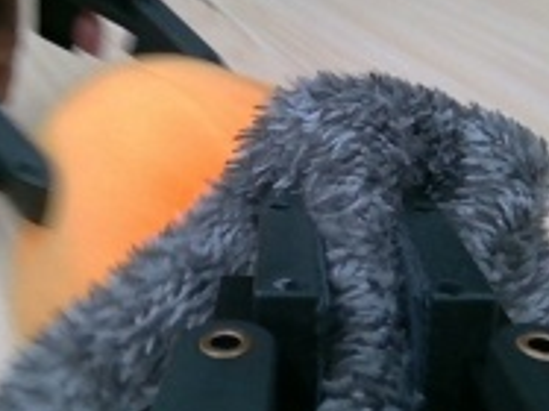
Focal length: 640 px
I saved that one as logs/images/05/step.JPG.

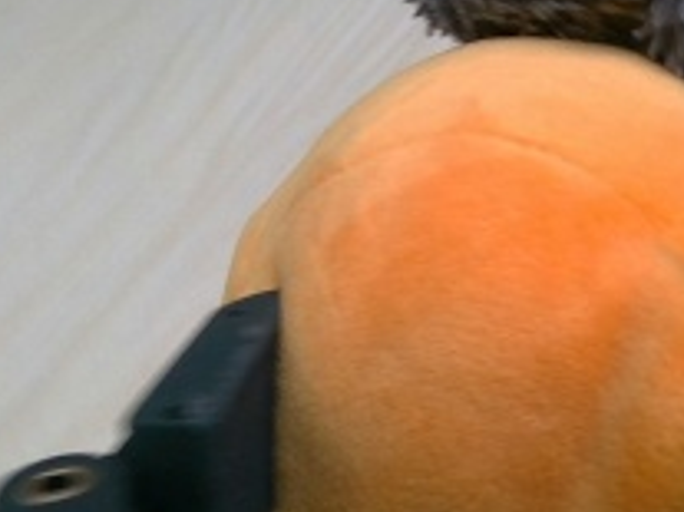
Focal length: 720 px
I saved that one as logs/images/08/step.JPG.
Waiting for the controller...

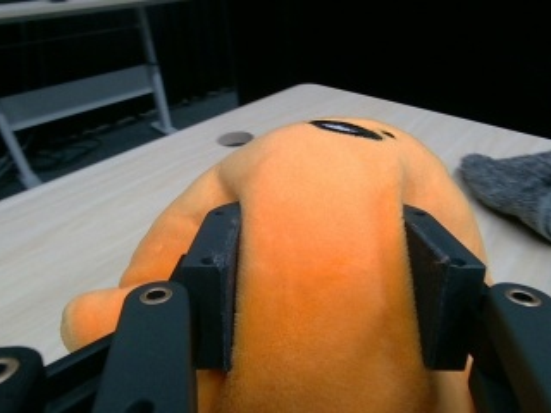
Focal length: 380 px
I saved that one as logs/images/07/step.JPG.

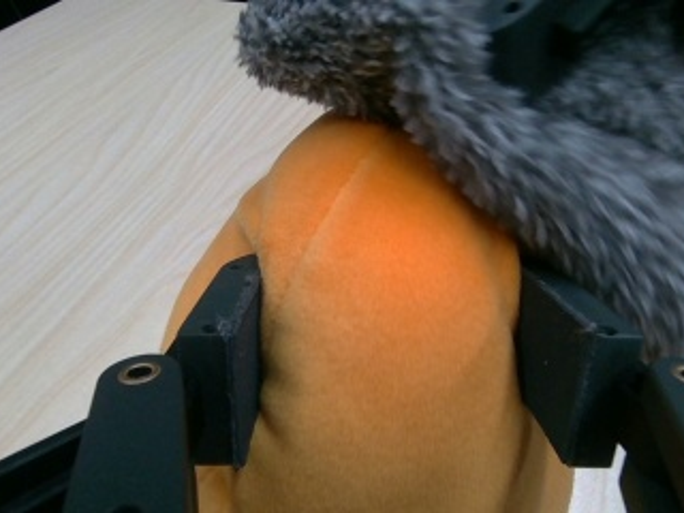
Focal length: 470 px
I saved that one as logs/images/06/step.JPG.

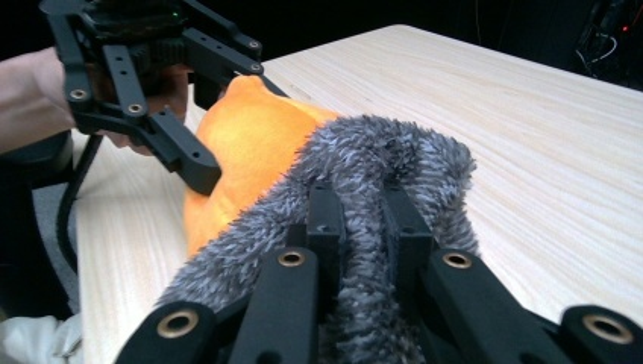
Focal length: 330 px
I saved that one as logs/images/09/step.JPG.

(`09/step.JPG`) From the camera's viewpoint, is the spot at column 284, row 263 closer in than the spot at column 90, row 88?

yep

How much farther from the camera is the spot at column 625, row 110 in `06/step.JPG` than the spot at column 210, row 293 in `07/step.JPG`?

2.5 cm

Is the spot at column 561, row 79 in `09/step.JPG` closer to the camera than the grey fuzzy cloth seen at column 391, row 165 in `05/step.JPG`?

nope

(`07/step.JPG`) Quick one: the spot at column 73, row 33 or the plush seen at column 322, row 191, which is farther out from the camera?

the spot at column 73, row 33

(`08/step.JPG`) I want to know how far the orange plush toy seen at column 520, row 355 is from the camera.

approximately 7.1 cm

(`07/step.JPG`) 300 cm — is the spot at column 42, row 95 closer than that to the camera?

yep

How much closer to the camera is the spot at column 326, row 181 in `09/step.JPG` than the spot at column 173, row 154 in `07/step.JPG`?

38.9 cm

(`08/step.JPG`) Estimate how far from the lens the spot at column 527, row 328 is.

approximately 7.1 cm

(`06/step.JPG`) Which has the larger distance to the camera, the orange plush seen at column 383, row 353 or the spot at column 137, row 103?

the spot at column 137, row 103

